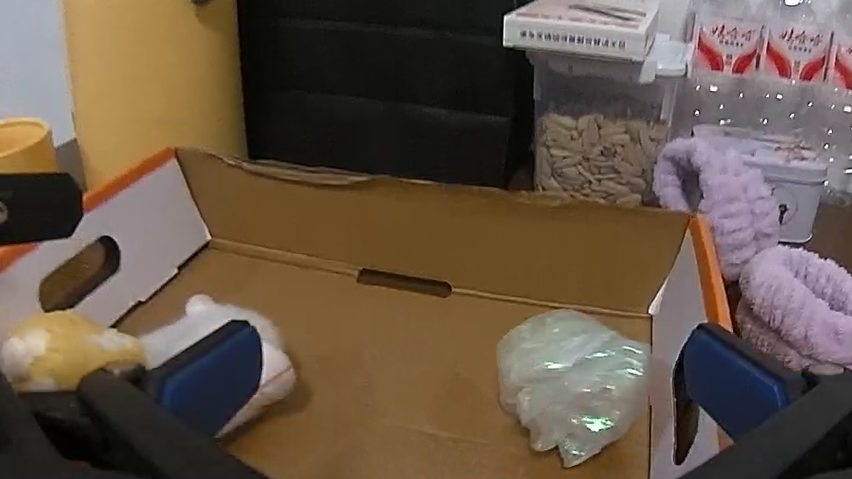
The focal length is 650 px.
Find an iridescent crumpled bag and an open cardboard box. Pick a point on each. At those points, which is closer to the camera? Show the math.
Iridescent crumpled bag: pixel (575, 377), depth: about 25.6 cm
Open cardboard box: pixel (440, 233), depth: about 37.8 cm
Compare the depths: 25.6 < 37.8
Closer to the camera: iridescent crumpled bag
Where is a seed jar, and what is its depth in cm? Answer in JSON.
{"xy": [597, 119], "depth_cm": 47.8}
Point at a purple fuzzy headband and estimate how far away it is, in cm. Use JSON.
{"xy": [807, 312], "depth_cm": 29.8}
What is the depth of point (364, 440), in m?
0.273
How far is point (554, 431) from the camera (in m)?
0.251
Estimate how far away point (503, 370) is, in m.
0.265
